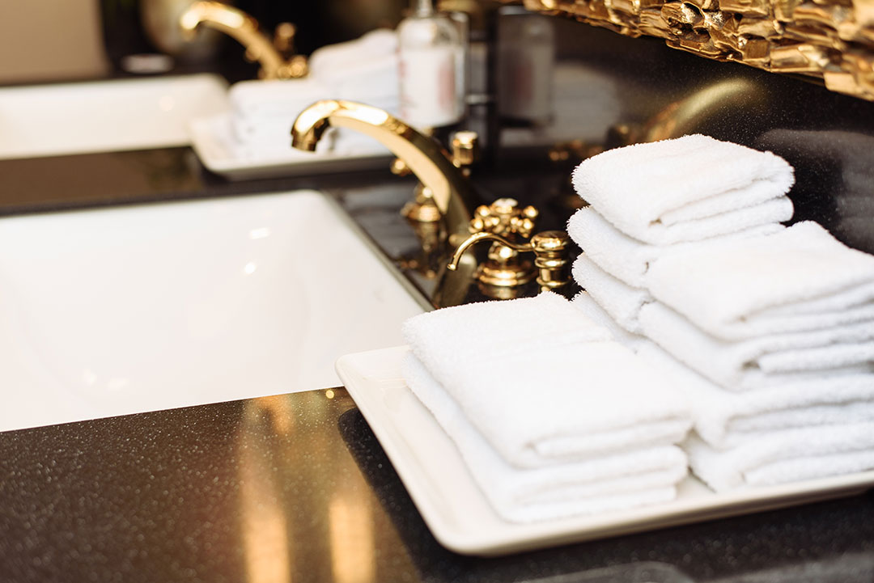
teleop here, will the white washcloth located at <544, 383> fit between the pads at 5 cm open? (yes/no)
Answer:
No.
From the camera's point of view, is the white washcloth located at <544, 383> or the gold faucet located at <401, 146> farther away? Reply in plain English.
Answer:
The gold faucet, by depth.
How long is the white washcloth located at <544, 383> at its longest point? Reply in plain English.
Answer:
It's 15.9 cm long.
